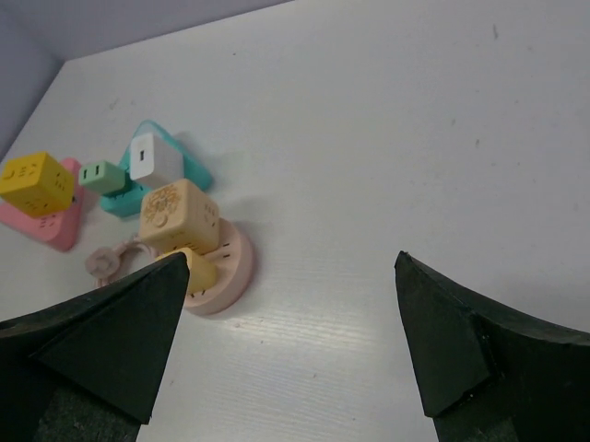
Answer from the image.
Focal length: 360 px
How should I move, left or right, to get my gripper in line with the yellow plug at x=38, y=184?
left
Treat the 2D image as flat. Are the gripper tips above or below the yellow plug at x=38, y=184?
below
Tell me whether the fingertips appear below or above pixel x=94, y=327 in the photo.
above
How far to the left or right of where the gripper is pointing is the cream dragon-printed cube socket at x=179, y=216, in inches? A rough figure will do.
left by 4 inches
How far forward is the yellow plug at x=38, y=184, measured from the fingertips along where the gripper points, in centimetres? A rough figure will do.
about 24 centimetres
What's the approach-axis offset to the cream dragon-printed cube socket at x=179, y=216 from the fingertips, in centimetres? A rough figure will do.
about 13 centimetres
